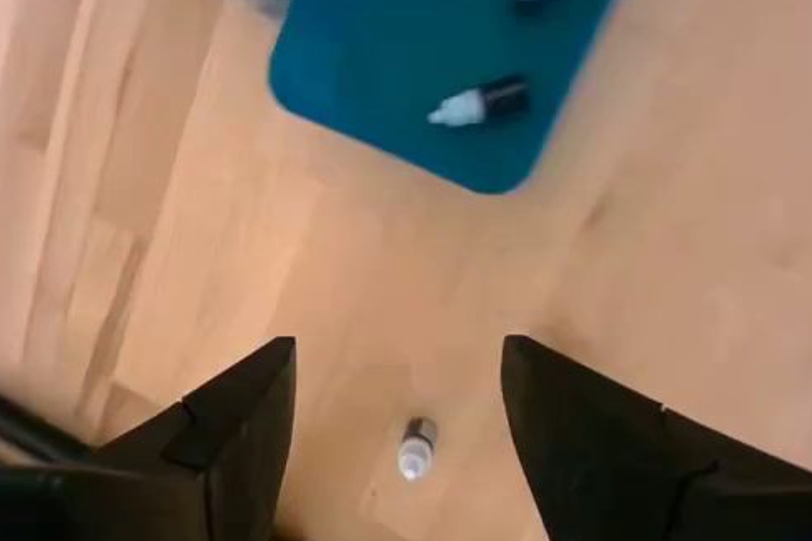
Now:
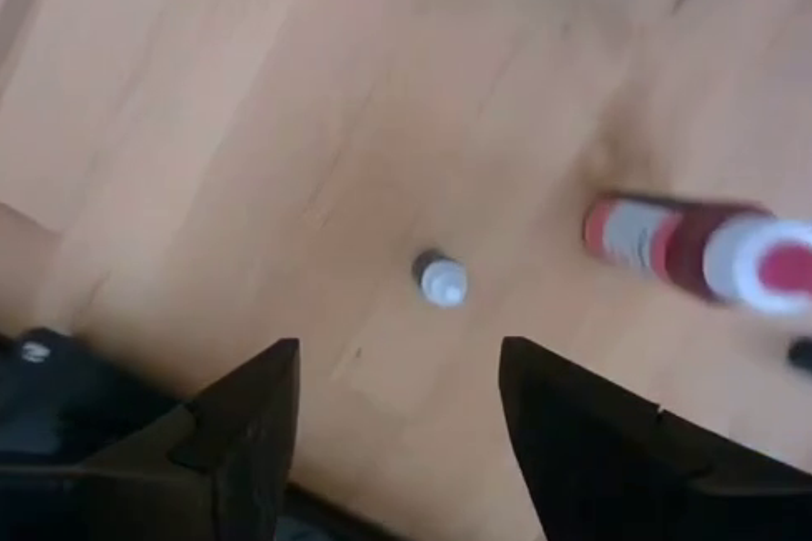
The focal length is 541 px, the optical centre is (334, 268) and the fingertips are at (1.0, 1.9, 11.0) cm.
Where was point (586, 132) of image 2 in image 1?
[530, 323]
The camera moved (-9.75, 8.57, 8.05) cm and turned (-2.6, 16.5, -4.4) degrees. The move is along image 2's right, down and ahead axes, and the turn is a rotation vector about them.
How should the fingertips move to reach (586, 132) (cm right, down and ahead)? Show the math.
Same point in image 1: (530, 323)
Lens distortion: small
Corrected for the turn = (530, 323) rotated by (2.6, -16.5, 4.4) degrees = (362, 304)
Shift in x = 362 - 586 = -224 px
Pixels from centre = 362 - 334 = 28 px
Depth = (focal length × move right - pixels from centre × move ahead) / shift = (541 × (-9.75) - 28 × 8.05) / (-224) = (-5274.75 - 225.4) / (-224) = -5500.15 / (-224) = 24.6 cm
Right of the camera = (x - centre x) × depth / focal length = (586 - 334) × 24.6 / 541 = 11.5 cm
Down from the camera = (y - centre y) × depth / focal length = (132 - 268) × 24.6 / 541 = -6.2 cm
From the fingertips = (right, down, depth) - fingertips = (11.5, -6.2, 24.6) - (1.0, 1.9, 11.0) = (10.5, -8.1, 13.6) cm
Between the fingers? no
